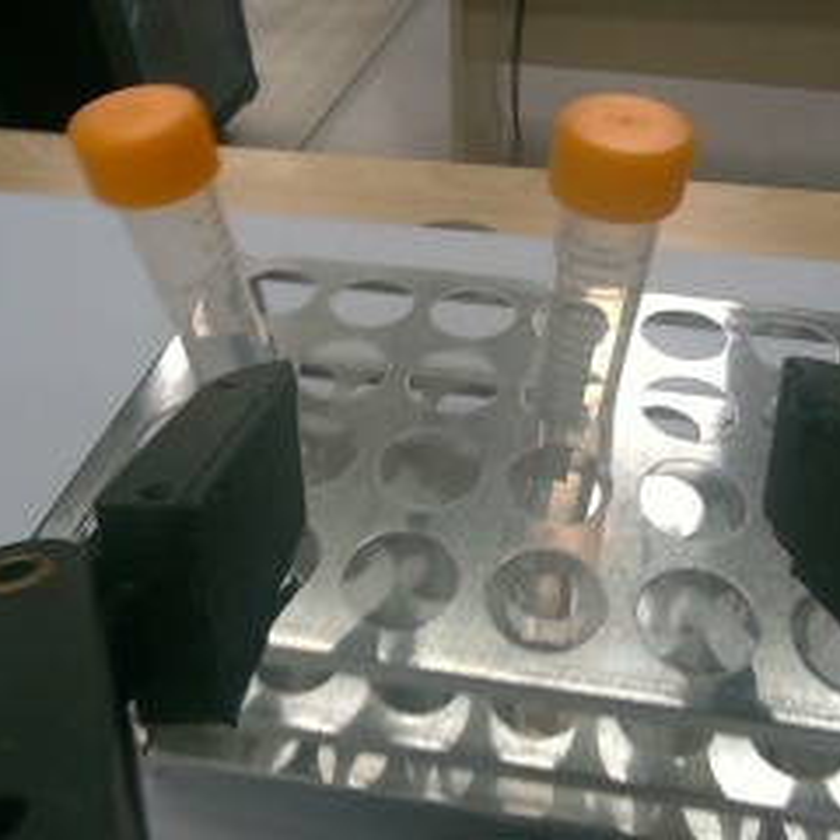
Slicing the image top to bottom at a point between the orange cap at [624, 138] and the orange-capped tube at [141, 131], would the orange-capped tube be in the left or right half?
Left.

If the orange-capped tube should be pushed toward the orange cap at [624, 138], do the fingers go on its right or left side in the camera image?
Left.

